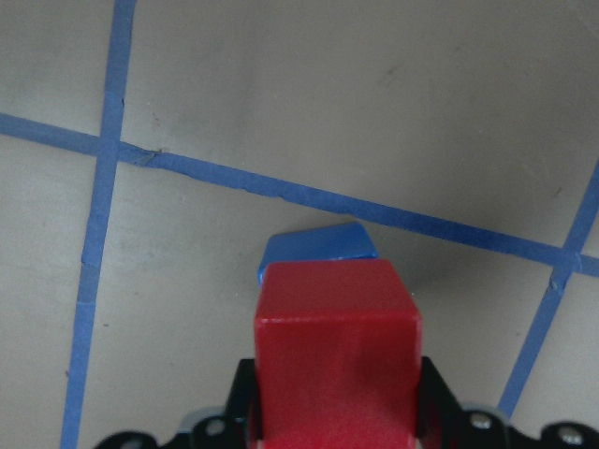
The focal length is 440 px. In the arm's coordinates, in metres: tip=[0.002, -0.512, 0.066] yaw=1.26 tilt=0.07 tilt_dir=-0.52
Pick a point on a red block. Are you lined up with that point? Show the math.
Red block: at (338, 323)
Spot straight below the gripper: (333, 381)
Offset right in the picture ≈ 0.001 m
Offset up in the picture ≈ 0.033 m
Picture right, in the arm's axes = (cos(yaw), sin(yaw)) = (cos(1.26), sin(1.26)) = (0.306, 0.952)
Picture up, in the arm's axes = (-sin(yaw), cos(yaw)) = (-0.952, 0.306)
Move = offset right · picture right + offset up · picture up = 0.001 · (0.306, 0.952) + 0.033 · (-0.952, 0.306) = (-0.031, 0.011) m
Goal = tip + move = (0.002, -0.512) + (-0.031, 0.011) = (-0.029, -0.501) m
Distance to move = √((-0.031)² + 0.011²) = 0.033 m
Lined up (within 0.02 m)? 0.033 ≥ 0.02, so no
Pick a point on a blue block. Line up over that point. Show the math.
Blue block: at (340, 242)
Spot straight below the gripper: (333, 381)
Offset right in the picture ≈ 0.006 m
Offset up in the picture ≈ 0.042 m
Picture right, in the arm's axes = (cos(yaw), sin(yaw)) = (cos(1.26), sin(1.26)) = (0.306, 0.952)
Picture up, in the arm's axes = (-sin(yaw), cos(yaw)) = (-0.952, 0.306)
Move = offset right · picture right + offset up · picture up = 0.006 · (0.306, 0.952) + 0.042 · (-0.952, 0.306) = (-0.038, 0.019) m
Goal = tip + move = (0.002, -0.512) + (-0.038, 0.019) = (-0.036, -0.493) m
Distance to move = √((-0.038)² + 0.019²) = 0.042 m
Lined up already (within 0.02 m)? 0.042 ≥ 0.02, so no
